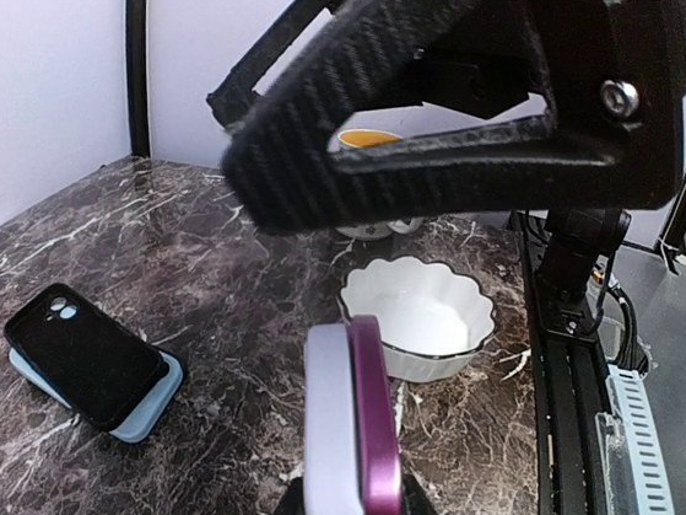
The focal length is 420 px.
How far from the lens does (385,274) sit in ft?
1.32

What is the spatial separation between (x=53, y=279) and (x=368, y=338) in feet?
1.42

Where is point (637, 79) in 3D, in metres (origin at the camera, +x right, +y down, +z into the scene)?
(0.047, -0.029, 0.051)

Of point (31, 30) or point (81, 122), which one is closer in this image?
point (31, 30)

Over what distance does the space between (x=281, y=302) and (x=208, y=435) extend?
16.2cm

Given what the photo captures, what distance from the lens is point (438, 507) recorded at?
0.773 feet

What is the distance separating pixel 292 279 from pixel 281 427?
18.3 cm

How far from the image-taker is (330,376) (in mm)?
95

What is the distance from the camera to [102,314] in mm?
302

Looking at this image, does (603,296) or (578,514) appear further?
(603,296)

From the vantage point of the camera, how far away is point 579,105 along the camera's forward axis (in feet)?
0.20

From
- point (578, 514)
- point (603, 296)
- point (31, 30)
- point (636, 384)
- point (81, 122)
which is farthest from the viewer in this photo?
point (81, 122)

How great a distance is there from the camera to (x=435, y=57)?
0.454 ft

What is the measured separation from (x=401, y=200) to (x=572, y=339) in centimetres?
39.9

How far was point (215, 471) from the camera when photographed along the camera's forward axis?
245 mm

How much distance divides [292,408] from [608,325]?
0.36 m

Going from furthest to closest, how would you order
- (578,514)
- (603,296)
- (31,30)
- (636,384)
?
(31,30)
(603,296)
(636,384)
(578,514)

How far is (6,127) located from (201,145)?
37.6 centimetres

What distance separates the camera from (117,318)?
35.4 cm

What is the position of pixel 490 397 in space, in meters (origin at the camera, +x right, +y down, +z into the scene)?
(0.122, 0.115, 0.321)

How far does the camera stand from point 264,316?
15.08 inches

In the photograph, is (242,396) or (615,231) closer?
(242,396)

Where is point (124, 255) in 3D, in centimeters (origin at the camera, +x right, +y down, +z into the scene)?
(-25.3, -0.4, 44.5)
